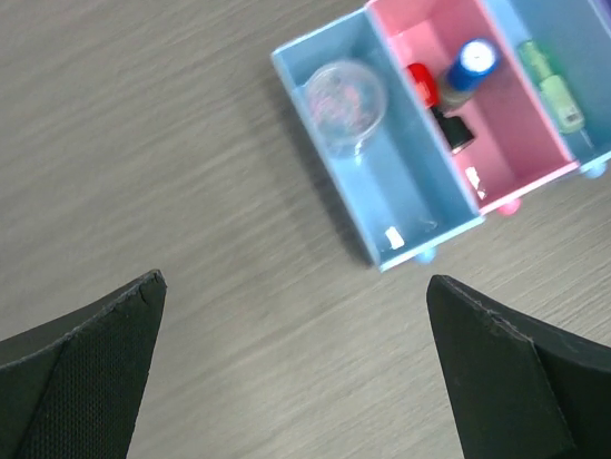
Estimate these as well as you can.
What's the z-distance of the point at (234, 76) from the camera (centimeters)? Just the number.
36.8
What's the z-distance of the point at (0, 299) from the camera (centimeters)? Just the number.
34.9
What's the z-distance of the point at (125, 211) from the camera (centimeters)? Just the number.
35.6
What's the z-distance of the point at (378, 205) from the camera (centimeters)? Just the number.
35.5
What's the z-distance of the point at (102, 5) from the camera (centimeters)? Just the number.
37.5
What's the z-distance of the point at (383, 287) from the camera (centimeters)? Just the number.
35.0
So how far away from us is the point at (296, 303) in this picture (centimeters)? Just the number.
34.9
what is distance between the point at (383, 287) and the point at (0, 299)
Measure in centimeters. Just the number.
30.6
